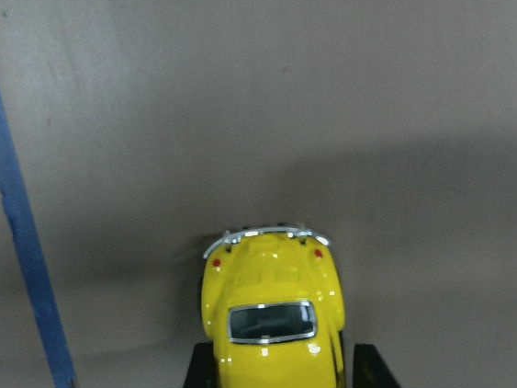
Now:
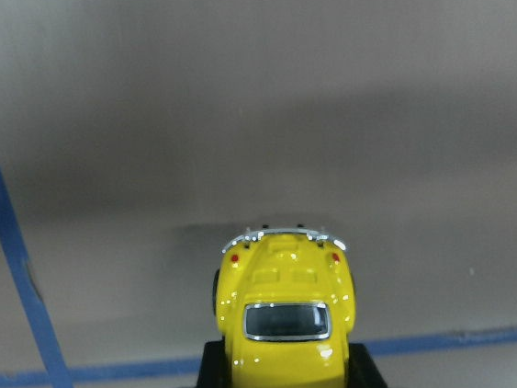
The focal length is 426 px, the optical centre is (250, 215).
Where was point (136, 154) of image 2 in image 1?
[188, 270]
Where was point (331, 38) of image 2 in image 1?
[394, 150]
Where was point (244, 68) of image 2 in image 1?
[302, 183]
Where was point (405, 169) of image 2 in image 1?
[481, 283]
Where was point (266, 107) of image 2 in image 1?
[326, 220]
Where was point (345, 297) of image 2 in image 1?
moved
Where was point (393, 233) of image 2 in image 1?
[470, 351]
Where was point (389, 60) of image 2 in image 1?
[458, 171]
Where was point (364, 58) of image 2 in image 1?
[430, 169]
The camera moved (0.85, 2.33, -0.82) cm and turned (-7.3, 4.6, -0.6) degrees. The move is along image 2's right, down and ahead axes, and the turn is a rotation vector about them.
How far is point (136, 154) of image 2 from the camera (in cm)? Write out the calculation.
In image 1: (188, 270)
Lens distortion: small
With the camera's turn undone = (188, 270) rotated by (7.3, -4.6, 0.6) degrees = (153, 215)
Disparity in y = 215 - 154 = 61 px
Pixels from centre = 215 - 215 = 0 px
Depth = (focal length * move down - pixels from centre * move ahead) / disparity = (426 * 2.33 - 0 * (-0.82)) / 61 = (992.58 - 0) / 61 = 992.58 / 61 = 16.3 cm
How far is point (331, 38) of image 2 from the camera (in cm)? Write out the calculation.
In image 1: (394, 150)
Lens distortion: small
With the camera's turn undone = (394, 150) rotated by (7.3, -4.6, 0.6) degrees = (361, 97)
Disparity in y = 97 - 38 = 59 px
Pixels from centre = 97 - 215 = -118 px
Depth = (focal length * move down - pixels from centre * move ahead) / disparity = (426 * 2.33 - (-118) * (-0.82)) / 59 = (992.58 - 96.76) / 59 = 895.82 / 59 = 15.2 cm
